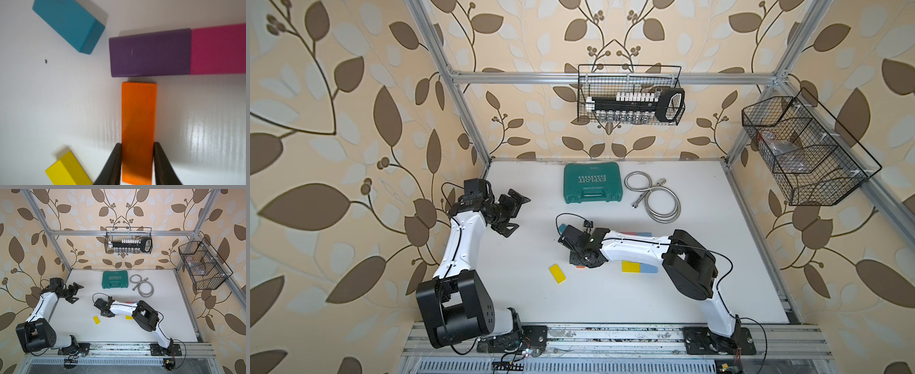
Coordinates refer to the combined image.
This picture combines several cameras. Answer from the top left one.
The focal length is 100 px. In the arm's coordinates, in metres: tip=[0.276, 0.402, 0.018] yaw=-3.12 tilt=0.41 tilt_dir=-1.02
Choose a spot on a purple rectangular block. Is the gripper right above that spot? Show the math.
Purple rectangular block: at (149, 52)
Where the gripper would land: (135, 150)
Gap right in the picture: about 0.011 m
Gap up in the picture: about 0.079 m
Picture right, in the arm's axes = (cos(yaw), sin(yaw)) = (cos(-3.12), sin(-3.12)) = (-1.000, -0.022)
Picture up, in the arm's axes = (-sin(yaw), cos(yaw)) = (0.022, -1.000)
Move = gap right * picture right + gap up * picture up = 0.011 * (-1.000, -0.022) + 0.079 * (0.022, -1.000) = (-0.009, -0.079) m
Goal = tip + move = (0.276, 0.402) + (-0.009, -0.079) = (0.267, 0.323) m
Distance to move = sqrt((-0.009)^2 + (-0.079)^2) = 0.080 m
Lined up (within 0.02 m)? 0.080 >= 0.02, so no
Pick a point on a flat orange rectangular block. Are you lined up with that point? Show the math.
Flat orange rectangular block: at (138, 111)
Where the gripper would land: (135, 150)
Gap right in the picture: about 0.004 m
Gap up in the picture: about 0.037 m
Picture right, in the arm's axes = (cos(yaw), sin(yaw)) = (cos(-3.12), sin(-3.12)) = (-1.000, -0.022)
Picture up, in the arm's axes = (-sin(yaw), cos(yaw)) = (0.022, -1.000)
Move = gap right * picture right + gap up * picture up = 0.004 * (-1.000, -0.022) + 0.037 * (0.022, -1.000) = (-0.003, -0.037) m
Goal = tip + move = (0.276, 0.402) + (-0.003, -0.037) = (0.273, 0.365) m
Distance to move = sqrt((-0.003)^2 + (-0.037)^2) = 0.037 m
Lined up (within 0.02 m)? 0.037 >= 0.02, so no
